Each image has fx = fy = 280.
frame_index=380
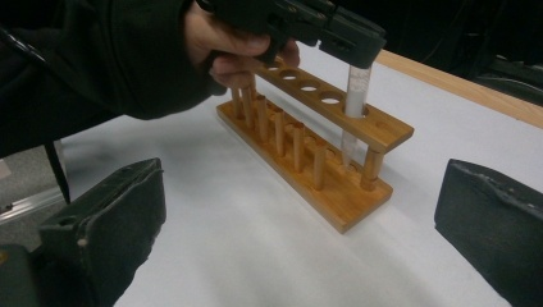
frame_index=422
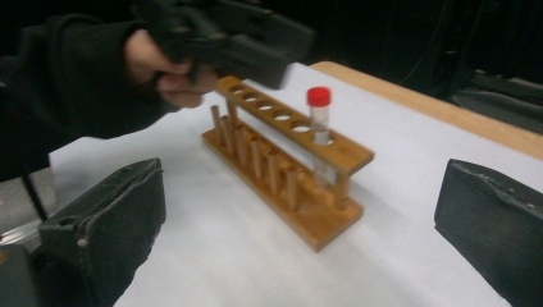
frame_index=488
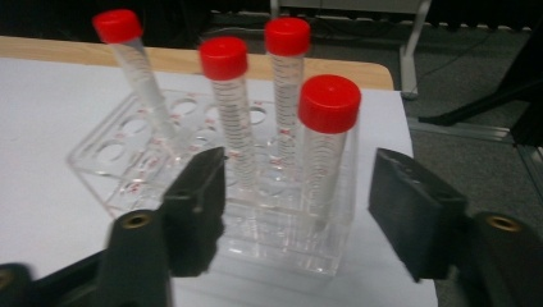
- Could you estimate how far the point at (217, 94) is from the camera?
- 12.8 cm
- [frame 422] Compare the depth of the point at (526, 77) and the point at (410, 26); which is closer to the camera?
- the point at (410, 26)
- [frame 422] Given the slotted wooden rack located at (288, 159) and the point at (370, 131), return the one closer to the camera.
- the slotted wooden rack located at (288, 159)
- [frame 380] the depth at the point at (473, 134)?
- 33.7 cm
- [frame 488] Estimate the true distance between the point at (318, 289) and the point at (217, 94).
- 12.9 cm
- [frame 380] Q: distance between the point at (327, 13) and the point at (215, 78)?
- 10.4 cm
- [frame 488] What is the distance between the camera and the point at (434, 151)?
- 109.3 cm
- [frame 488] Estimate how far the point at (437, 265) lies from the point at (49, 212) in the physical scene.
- 25.9 cm
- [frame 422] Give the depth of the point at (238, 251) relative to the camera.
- 27.0 cm
